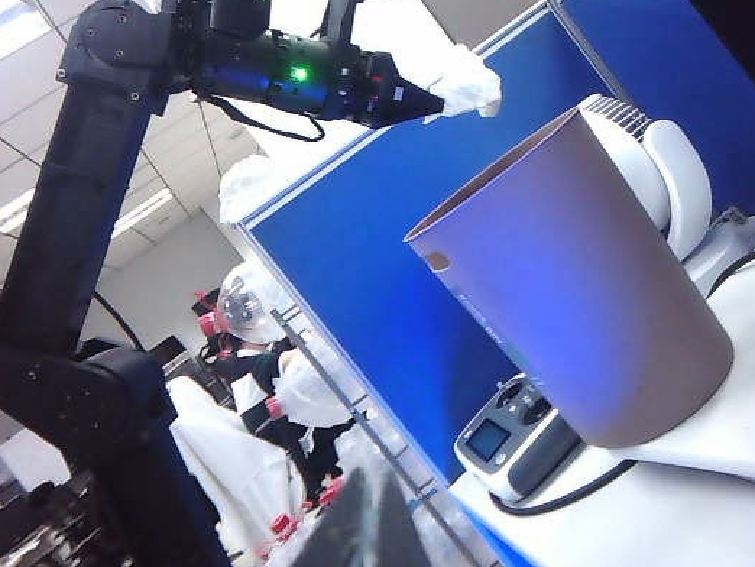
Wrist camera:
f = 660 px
Question: What is the distance between the camera and the trash can? (Unit: centimetres) Return JSON.
Answer: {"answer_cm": 51.5}

Question: Exercise: find the lateral displacement from the fingertips to the trash can. (Unit: centimetres) Return JSON. Use signs: + is right.
Answer: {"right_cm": 8.9}

